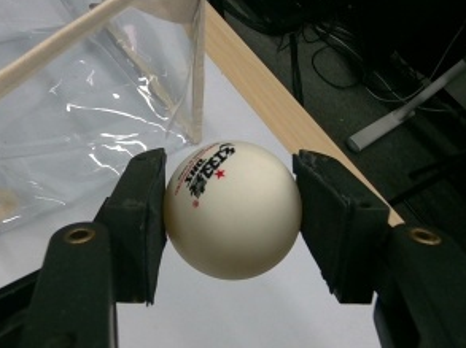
> how wide would u say the white table tennis ball is
Tell me briefly.
Probably around 3.6 cm.
